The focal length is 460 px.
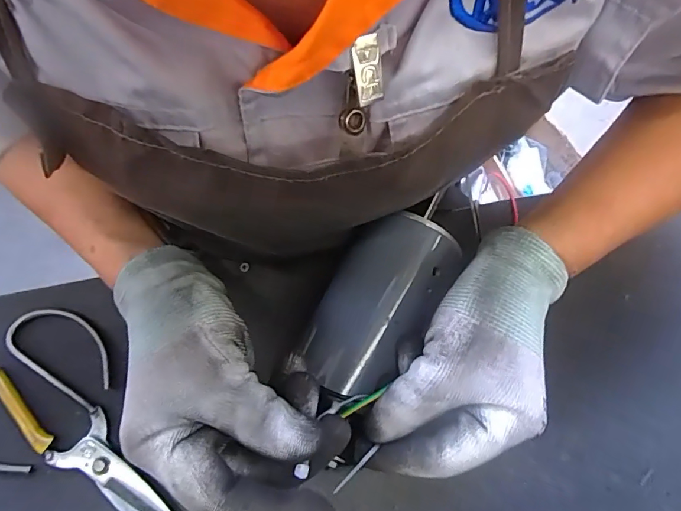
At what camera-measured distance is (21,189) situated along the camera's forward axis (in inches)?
11.28

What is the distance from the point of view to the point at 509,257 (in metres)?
0.24

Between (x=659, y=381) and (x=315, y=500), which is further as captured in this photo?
(x=659, y=381)

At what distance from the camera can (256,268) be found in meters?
0.36

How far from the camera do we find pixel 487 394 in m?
0.22

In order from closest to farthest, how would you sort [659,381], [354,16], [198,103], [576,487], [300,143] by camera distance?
[354,16] < [198,103] < [300,143] < [576,487] < [659,381]

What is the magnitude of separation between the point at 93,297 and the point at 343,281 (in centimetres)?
20.0

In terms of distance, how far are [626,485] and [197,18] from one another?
38.2 cm

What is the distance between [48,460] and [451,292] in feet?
0.94

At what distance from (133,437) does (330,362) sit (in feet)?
0.41

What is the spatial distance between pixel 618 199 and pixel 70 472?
380mm

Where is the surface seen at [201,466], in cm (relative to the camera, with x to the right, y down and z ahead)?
(-6.0, 9.0, 19.1)

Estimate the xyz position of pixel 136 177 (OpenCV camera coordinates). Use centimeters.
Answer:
(-8.9, -3.4, 20.0)

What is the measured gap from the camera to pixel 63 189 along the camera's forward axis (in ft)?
0.89

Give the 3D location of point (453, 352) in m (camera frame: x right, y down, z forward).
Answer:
(0.055, 0.048, 0.223)

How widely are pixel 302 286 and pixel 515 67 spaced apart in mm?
204

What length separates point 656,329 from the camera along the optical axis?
0.36 metres

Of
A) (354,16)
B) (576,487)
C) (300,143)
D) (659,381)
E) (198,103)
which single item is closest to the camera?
(354,16)

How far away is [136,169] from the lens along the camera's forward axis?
195mm

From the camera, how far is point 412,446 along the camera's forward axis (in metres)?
0.23

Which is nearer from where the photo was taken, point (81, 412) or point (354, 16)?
point (354, 16)

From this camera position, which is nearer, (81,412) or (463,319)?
(463,319)

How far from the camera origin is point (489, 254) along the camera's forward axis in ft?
0.83
